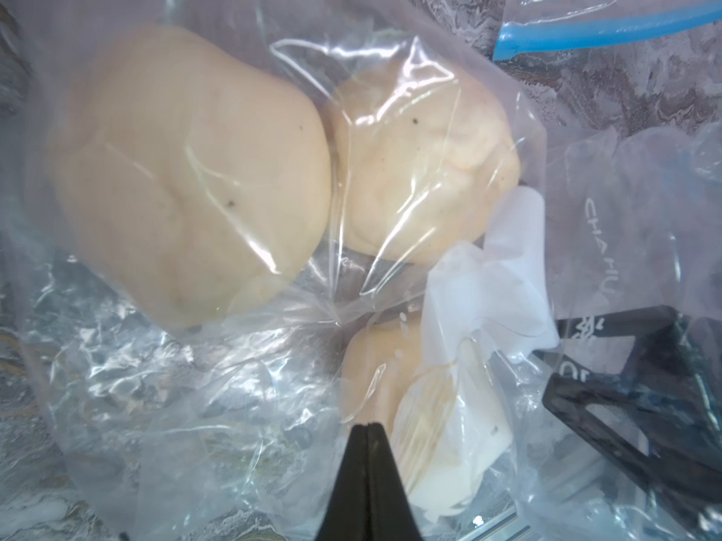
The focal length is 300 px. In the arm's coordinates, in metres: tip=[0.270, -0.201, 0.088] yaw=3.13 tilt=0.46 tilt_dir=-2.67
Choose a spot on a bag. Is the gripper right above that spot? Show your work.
Bag: at (631, 23)
Where the gripper would land: (311, 331)
Gap right in the picture ≈ 0.171 m
Gap up in the picture ≈ 0.147 m
Picture right, in the arm's axes = (cos(yaw), sin(yaw)) = (cos(3.13), sin(3.13)) = (-1.000, 0.012)
Picture up, in the arm's axes = (-sin(yaw), cos(yaw)) = (-0.012, -1.000)
Move = gap right × picture right + gap up × picture up = 0.171 × (-1.000, 0.012) + 0.147 × (-0.012, -1.000) = (-0.173, -0.145) m
Goal = tip + move = (0.270, -0.201) + (-0.173, -0.145) = (0.097, -0.346) m
Length of the move = √((-0.173)² + (-0.145)²) = 0.226 m
Lined up (within 0.02 m)? 0.226 ≥ 0.02, so no
